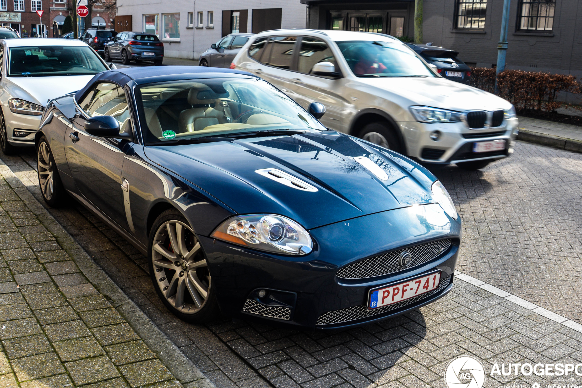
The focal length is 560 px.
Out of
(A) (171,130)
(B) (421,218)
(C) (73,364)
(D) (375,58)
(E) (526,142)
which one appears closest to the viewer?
(C) (73,364)

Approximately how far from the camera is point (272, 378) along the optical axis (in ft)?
9.81

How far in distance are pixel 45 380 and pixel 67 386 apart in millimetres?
130

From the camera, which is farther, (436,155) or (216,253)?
(436,155)

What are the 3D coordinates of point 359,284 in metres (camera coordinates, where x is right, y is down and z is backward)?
(0.38, 0.49, -3.07)

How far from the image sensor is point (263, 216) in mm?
3106

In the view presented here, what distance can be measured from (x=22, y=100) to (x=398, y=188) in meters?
6.07

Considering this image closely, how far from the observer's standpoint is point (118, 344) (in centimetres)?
311

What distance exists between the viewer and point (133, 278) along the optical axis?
13.8 feet

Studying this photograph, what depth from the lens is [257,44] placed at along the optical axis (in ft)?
31.4

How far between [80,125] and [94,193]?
729 millimetres

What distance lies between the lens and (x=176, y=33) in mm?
38837

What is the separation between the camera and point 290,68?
8665 millimetres

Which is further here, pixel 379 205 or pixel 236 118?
pixel 236 118

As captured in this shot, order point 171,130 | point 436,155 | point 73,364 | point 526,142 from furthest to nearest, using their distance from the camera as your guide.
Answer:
point 526,142, point 436,155, point 171,130, point 73,364

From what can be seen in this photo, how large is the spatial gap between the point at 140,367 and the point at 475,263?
9.74 feet

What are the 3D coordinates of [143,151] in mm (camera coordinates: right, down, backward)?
(-1037, -301, -3971)

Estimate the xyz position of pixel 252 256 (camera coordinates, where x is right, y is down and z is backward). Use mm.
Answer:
(-210, 338, -3037)

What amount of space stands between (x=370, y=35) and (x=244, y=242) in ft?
20.8

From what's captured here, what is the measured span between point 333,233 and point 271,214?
1.18ft

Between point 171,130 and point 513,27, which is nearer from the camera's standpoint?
point 171,130

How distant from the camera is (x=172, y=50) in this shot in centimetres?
3915

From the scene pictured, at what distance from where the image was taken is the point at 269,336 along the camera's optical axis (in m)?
3.44
